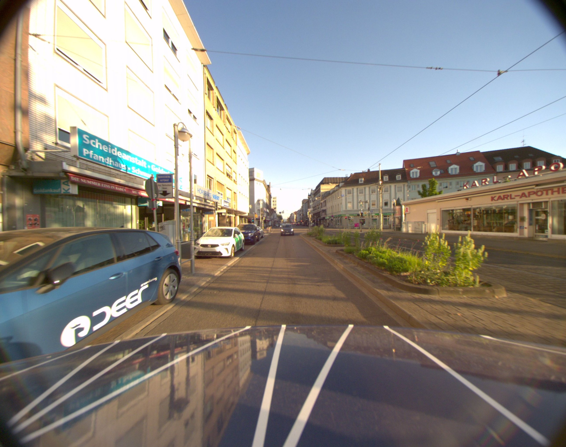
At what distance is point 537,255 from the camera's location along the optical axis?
8268mm

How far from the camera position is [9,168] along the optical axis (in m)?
5.23

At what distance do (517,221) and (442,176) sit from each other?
3812 centimetres

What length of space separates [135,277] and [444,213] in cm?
2512

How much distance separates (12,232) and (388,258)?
426 inches

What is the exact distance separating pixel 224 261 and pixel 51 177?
600 cm

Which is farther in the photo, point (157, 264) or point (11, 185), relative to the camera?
point (11, 185)

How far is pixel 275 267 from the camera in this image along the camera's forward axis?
7.65 metres

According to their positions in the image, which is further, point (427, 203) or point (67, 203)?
point (427, 203)

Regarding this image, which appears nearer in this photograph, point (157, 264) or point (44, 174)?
point (157, 264)

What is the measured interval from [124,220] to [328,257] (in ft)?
31.8

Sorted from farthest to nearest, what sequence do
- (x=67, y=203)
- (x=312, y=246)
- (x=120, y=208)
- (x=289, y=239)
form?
(x=289, y=239)
(x=312, y=246)
(x=120, y=208)
(x=67, y=203)

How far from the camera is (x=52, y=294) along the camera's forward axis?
1905 mm

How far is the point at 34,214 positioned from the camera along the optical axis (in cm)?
585

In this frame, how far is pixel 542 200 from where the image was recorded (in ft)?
40.1

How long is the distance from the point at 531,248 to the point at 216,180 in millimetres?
24167

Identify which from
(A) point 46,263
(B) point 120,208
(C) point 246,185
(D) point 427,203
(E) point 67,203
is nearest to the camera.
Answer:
(A) point 46,263

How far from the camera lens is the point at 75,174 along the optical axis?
18.2 ft

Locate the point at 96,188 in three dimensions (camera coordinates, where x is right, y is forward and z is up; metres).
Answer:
(-6.09, 6.44, 1.20)

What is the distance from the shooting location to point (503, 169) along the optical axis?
134 ft

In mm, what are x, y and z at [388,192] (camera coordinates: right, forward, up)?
(25789, 49220, 8302)

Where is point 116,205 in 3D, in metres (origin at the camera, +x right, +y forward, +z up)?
(-8.07, 9.54, 0.99)

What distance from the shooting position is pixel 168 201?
5.84 m
